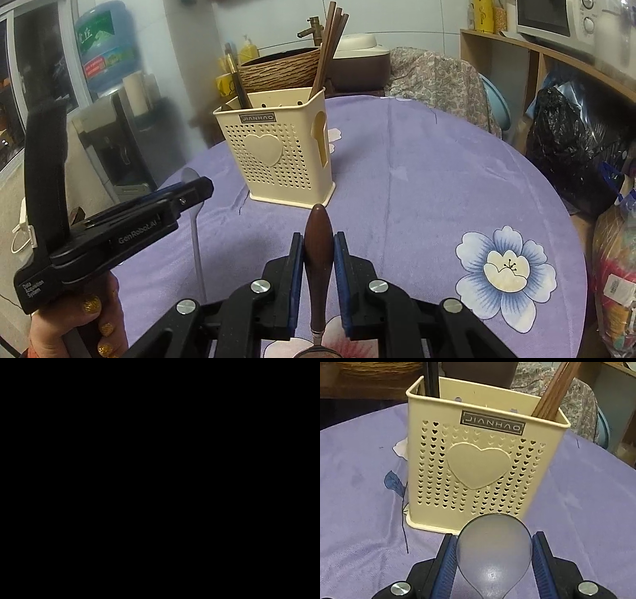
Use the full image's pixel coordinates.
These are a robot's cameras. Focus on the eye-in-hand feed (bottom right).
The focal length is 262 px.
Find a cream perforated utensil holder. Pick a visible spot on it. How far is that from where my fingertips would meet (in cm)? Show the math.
Where the fingertips would meet: at (494, 541), depth: about 13.1 cm
Cream perforated utensil holder: at (486, 460), depth: about 23.0 cm
Forward = object depth - fingertip depth = 23.0 - 13.1 = 9.9 cm
Right of the fingertips: about -0.7 cm
Down from the fingertips: about -4.6 cm
Distance = sqrt(forward^2 + right^2 + down^2) = sqrt(9.9^2 + (-0.7)^2 + (-4.6)^2) = 10.9 cm
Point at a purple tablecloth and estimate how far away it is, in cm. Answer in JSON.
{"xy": [324, 519], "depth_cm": 24.7}
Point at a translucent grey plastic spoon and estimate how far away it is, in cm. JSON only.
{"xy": [493, 553], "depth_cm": 11.5}
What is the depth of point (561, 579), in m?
0.084
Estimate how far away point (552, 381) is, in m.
0.257
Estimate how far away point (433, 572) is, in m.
0.089
